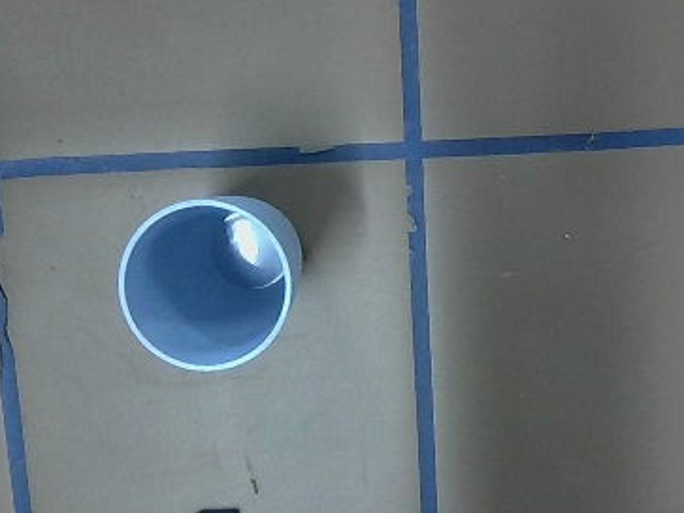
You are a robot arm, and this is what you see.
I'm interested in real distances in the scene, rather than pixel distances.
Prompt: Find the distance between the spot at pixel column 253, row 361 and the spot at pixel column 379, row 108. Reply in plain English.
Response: Just about 6.5 inches.

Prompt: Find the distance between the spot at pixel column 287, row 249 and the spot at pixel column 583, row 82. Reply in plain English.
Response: Just about 7.5 inches.

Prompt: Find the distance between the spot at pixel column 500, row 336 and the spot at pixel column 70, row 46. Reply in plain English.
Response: Just about 11.5 inches.

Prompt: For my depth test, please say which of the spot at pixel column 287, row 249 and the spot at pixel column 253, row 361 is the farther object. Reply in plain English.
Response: The spot at pixel column 253, row 361 is more distant.

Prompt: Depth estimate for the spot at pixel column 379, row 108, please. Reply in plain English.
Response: Approximately 19.3 inches.

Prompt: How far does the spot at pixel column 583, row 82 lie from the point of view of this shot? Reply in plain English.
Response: Estimated at 18.7 inches.

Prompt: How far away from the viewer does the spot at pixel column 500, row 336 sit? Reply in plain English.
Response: 19.9 inches or so.

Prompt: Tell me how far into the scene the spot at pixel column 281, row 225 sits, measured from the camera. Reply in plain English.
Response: It's about 18.4 inches away.

